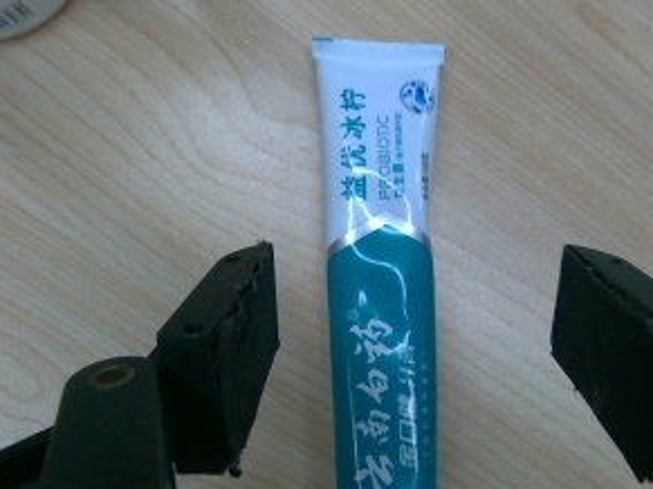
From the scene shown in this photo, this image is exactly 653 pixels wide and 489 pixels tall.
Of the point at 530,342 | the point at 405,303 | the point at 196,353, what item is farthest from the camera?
the point at 530,342

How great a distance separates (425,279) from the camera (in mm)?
151

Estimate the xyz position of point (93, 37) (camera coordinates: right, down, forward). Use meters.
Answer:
(-0.080, -0.071, 0.176)

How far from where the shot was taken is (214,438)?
7.2 centimetres

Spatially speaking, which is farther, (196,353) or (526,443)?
(526,443)

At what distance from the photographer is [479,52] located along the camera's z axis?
17.5 cm

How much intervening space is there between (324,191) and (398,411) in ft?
0.238

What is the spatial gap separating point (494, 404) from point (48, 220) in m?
0.165

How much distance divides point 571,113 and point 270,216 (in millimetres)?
117

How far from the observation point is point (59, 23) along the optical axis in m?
0.176

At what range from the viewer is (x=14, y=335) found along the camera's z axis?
0.554 ft

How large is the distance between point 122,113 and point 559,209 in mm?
158

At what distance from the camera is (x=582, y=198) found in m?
0.172

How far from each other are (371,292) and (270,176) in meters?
0.056

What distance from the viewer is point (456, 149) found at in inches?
6.82

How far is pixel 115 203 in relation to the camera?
0.172 metres

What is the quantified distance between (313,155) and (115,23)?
82 mm

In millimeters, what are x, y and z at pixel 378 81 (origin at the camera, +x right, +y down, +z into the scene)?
(18, -54, 162)

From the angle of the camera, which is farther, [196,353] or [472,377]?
[472,377]

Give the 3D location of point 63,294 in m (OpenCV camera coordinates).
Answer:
(-0.086, 0.017, 0.170)

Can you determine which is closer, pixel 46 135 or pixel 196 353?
pixel 196 353

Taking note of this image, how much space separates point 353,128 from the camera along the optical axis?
0.521 feet

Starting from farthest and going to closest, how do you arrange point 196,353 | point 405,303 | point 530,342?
point 530,342
point 405,303
point 196,353
